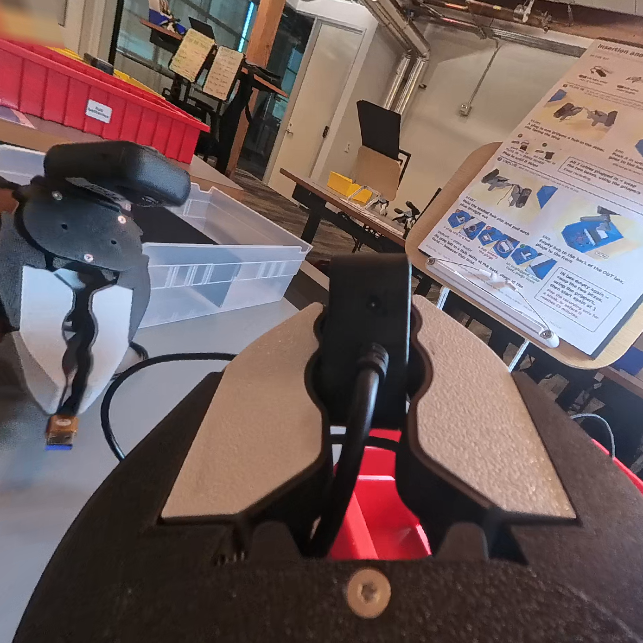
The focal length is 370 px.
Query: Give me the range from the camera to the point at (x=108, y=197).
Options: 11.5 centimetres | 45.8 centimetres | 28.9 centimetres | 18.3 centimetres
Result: 28.9 centimetres
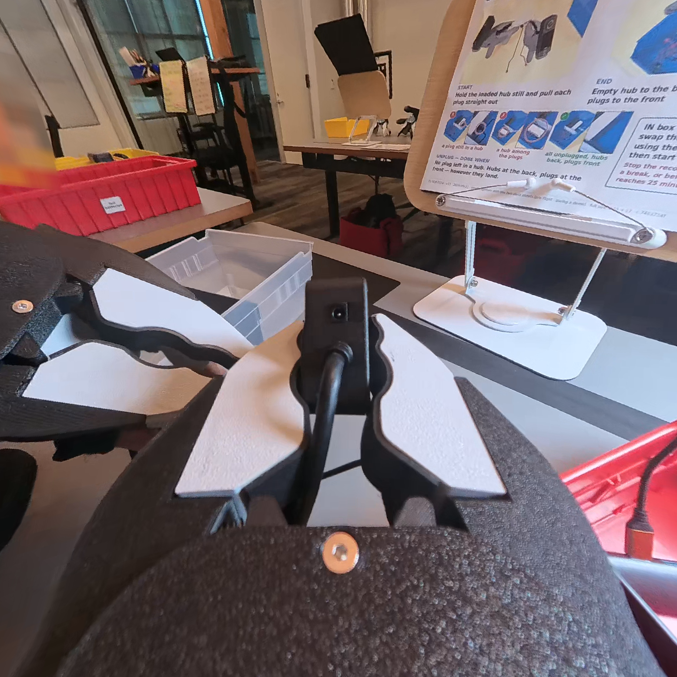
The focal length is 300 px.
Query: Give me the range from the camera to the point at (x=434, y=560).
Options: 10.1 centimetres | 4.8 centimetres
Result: 4.8 centimetres
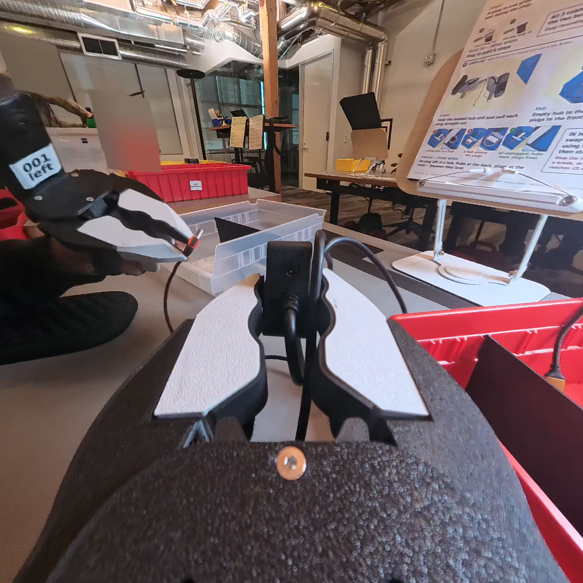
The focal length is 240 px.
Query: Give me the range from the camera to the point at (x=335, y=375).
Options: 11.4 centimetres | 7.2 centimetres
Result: 7.2 centimetres
